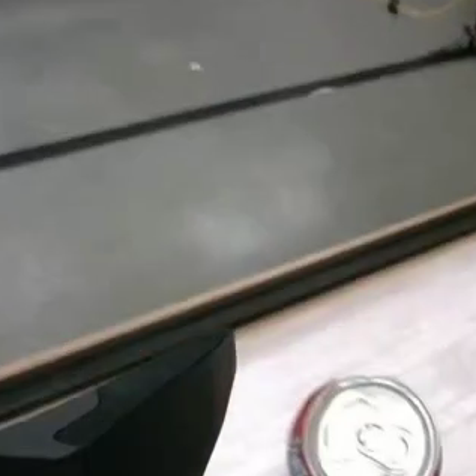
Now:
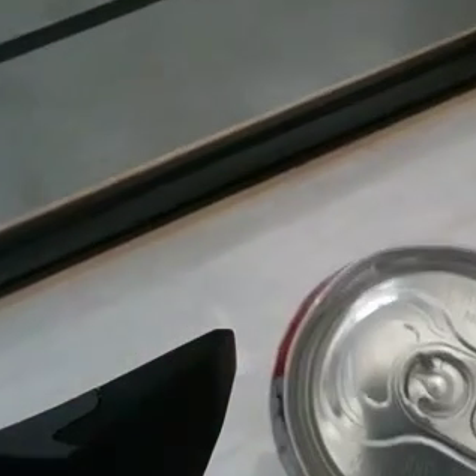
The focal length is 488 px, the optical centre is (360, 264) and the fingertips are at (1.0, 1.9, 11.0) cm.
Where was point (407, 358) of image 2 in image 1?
[359, 425]
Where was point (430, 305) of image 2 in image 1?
[370, 403]
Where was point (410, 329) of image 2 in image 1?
[361, 413]
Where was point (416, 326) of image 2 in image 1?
[363, 411]
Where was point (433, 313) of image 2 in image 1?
[371, 406]
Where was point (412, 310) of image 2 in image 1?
[362, 404]
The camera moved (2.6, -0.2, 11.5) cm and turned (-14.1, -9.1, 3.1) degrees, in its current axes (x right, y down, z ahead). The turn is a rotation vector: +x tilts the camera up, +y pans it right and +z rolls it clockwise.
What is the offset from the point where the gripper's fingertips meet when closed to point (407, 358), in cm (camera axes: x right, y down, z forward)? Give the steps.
Same point in image 1: (359, 425)
Lens distortion: small
Corrected for the turn = (359, 425) rotated by (14.1, 9.1, -3.1) degrees = (441, 298)
Disparity in y = 298 − 358 = -60 px
Pixels from centre = 298 − 264 = 34 px
Depth = (focal length × move down − pixels from centre × move ahead) / disparity = (488 × (-0.2) − 34 × 11.5) / (-60) = (-97.6 − 391) / (-60) = -488.6 / (-60) = 8.1 cm
Right of the camera = (x − centre x) × depth / focal length = (407 − 360) × 8.1 / 488 = 0.8 cm
Down from the camera = (y − centre y) × depth / focal length = (358 − 264) × 8.1 / 488 = 1.6 cm
From the fingertips = (right, down, depth) − fingertips = (0.8, 1.6, 8.1) − (1.0, 1.9, 11.0) = (-0.2, -0.3, -2.9) cm
Between the fingers? maybe
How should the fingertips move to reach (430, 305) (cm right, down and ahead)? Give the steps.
Same point in image 1: (370, 403)
Lens distortion: small
Corrected for the turn = (370, 403) rotated by (14.1, 9.1, -3.1) degrees = (451, 278)
Disparity in y = 278 − 305 = -27 px
Pixels from centre = 278 − 264 = 14 px
Depth = (focal length × move down − pixels from centre × move ahead) / disparity = (488 × (-0.2) − 14 × 11.5) / (-27) = (-97.6 − 161) / (-27) = -258.6 / (-27) = 9.6 cm
Right of the camera = (x − centre x) × depth / focal length = (430 − 360) × 9.6 / 488 = 1.4 cm
Down from the camera = (y − centre y) × depth / focal length = (305 − 264) × 9.6 / 488 = 0.8 cm
From the fingertips = (right, down, depth) − fingertips = (1.4, 0.8, 9.6) − (1.0, 1.9, 11.0) = (0.4, -1.1, -1.4) cm
Between the fingers? maybe
